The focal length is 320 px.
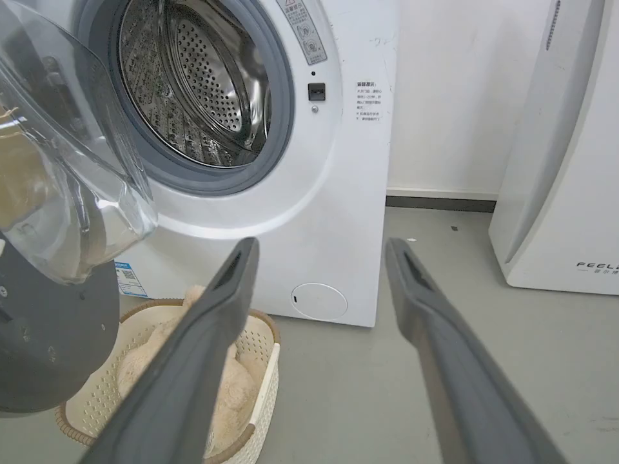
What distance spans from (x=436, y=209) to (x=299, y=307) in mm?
617

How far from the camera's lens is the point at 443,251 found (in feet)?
2.83

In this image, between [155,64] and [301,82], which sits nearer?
[301,82]

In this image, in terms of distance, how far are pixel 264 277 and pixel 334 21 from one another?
17.18 inches

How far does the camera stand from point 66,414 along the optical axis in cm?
42.6

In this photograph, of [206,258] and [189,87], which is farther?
[189,87]

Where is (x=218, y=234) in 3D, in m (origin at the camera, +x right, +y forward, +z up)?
(-0.168, 0.585, -0.003)

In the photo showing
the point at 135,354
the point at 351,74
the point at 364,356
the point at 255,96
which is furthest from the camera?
the point at 255,96

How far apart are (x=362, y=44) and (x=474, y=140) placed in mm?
648

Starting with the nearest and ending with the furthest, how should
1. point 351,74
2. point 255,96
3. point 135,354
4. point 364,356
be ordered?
point 351,74
point 135,354
point 364,356
point 255,96

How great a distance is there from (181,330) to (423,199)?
1.01 metres

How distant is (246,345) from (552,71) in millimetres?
727

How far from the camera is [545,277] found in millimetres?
684

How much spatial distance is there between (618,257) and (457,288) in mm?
316

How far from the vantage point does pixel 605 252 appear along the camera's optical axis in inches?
23.90

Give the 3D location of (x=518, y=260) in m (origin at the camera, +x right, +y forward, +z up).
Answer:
(0.455, 0.677, -0.062)

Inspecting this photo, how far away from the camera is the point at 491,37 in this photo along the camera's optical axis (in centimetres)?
71.5

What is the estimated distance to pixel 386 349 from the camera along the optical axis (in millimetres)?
639

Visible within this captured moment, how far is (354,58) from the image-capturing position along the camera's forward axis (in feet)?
1.18

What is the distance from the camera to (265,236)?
21.71 inches

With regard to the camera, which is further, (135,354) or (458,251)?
(458,251)

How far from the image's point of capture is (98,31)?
0.44 metres

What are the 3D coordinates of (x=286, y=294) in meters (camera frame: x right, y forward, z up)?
(-0.046, 0.637, -0.125)
